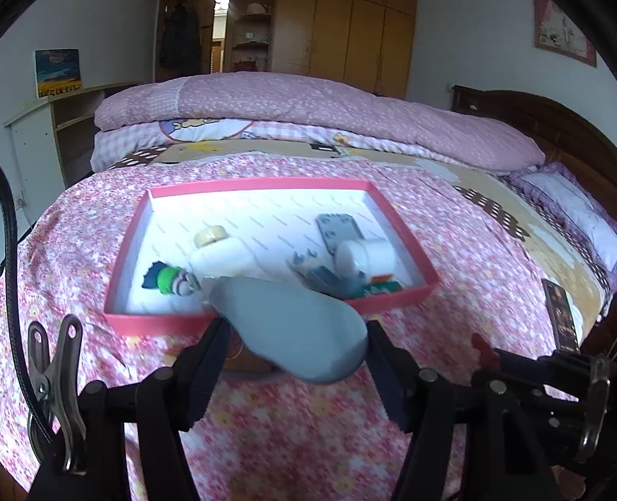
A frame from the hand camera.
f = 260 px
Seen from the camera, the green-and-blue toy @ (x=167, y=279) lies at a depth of seven inches.
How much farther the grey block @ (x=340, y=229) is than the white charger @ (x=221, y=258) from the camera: three inches.
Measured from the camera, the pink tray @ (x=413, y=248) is ten inches away.
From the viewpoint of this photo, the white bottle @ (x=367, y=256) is eight inches away.
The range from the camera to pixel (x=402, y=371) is three inches.
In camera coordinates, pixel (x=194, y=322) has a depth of six inches.
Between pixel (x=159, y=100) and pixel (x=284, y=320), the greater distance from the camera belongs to pixel (x=159, y=100).
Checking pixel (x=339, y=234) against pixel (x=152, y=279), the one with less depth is pixel (x=152, y=279).
